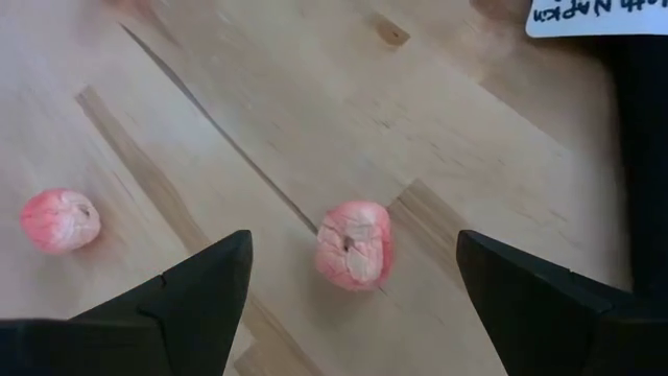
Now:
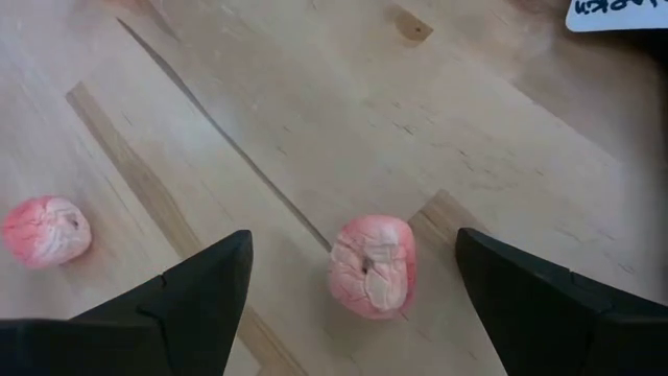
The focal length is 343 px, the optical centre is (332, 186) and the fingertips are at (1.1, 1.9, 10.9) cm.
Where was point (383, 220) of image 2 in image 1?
[363, 205]
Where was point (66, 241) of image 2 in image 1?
[79, 229]
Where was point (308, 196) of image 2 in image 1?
[297, 186]
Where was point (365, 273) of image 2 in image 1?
[346, 251]
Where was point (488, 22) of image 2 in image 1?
[458, 28]
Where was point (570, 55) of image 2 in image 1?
[530, 58]
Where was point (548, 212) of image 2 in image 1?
[510, 197]
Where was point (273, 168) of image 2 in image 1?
[267, 162]
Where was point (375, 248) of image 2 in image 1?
[355, 228]
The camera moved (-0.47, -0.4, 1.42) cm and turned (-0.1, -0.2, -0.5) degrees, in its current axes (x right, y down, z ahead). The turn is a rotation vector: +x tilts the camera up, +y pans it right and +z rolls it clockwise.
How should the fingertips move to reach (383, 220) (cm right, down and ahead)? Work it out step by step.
Match in image 1: (363, 205)
Lens distortion: small
With the camera's turn undone = (363, 205) rotated by (0.1, 0.2, 0.5) degrees = (364, 205)
Parallax in x = 364 - 383 = -19 px
Pixels from centre = 364 - 332 = 32 px
Depth = (focal length * move right - pixels from centre * move ahead) / parallax = (343 * (-0.47) - 32 * 1.42) / (-19) = (-161.21 - 45.44) / (-19) = -206.65 / (-19) = 10.9 cm
Right of the camera = (x - centre x) * depth / focal length = (383 - 332) * 10.9 / 343 = 1.6 cm
Down from the camera = (y - centre y) * depth / focal length = (220 - 186) * 10.9 / 343 = 1.1 cm
Offset = (right, down, depth) - fingertips = (1.6, 1.1, 10.9) - (1.1, 1.9, 10.9) = (0.5, -0.8, 0.0) cm
Between the fingers? yes
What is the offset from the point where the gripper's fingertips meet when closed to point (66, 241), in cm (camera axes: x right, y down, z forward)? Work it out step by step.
Match in image 1: (79, 229)
Lens distortion: small
With the camera's turn undone = (79, 229) rotated by (0.1, 0.2, 0.5) degrees = (81, 226)
Parallax in x = 81 - 66 = 15 px
Pixels from centre = 81 - 332 = -251 px
Depth = (focal length * move right - pixels from centre * move ahead) / parallax = (343 * (-0.47) - (-251) * 1.42) / 15 = (-161.21 - (-356.42)) / 15 = 195.21 / 15 = 13.0 cm
Right of the camera = (x - centre x) * depth / focal length = (66 - 332) * 13.0 / 343 = -10.1 cm
Down from the camera = (y - centre y) * depth / focal length = (241 - 186) * 13.0 / 343 = 2.1 cm
Offset = (right, down, depth) - fingertips = (-10.1, 2.1, 13.0) - (1.1, 1.9, 10.9) = (-11.2, 0.2, 2.1) cm
Between the fingers? no
